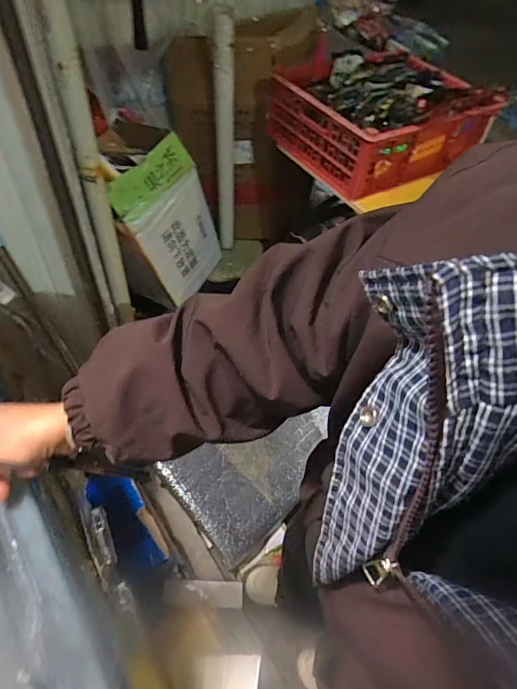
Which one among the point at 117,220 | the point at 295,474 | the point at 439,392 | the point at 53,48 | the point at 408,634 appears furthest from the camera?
the point at 295,474

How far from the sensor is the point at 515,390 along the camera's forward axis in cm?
16.3

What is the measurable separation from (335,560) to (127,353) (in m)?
0.226

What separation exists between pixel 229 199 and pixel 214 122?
0.291 m

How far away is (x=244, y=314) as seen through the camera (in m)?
0.371

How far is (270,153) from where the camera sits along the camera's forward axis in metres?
1.139

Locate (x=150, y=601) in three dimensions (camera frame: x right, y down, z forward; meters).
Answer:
(-0.224, 0.531, 0.888)

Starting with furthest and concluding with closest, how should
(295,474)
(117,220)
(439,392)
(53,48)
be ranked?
(295,474), (117,220), (53,48), (439,392)

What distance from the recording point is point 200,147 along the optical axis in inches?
49.00

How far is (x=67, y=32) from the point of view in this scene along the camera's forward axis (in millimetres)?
749

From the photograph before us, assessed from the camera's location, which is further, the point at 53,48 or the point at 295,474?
the point at 295,474

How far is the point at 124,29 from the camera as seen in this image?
3.079 ft

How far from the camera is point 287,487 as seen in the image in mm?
1244

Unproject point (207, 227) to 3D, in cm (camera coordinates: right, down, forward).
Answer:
(-15.8, -36.4, 132.6)

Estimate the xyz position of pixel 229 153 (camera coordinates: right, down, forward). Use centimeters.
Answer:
(-8.6, -56.4, 125.1)

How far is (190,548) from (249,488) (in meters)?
0.218

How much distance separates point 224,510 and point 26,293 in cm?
72.6

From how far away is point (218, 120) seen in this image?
116.1cm

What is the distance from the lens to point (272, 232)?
59.58 inches

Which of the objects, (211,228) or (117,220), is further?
(211,228)

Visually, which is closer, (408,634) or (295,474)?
(408,634)

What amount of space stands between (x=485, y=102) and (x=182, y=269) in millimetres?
873

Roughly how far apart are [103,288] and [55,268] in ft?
0.471
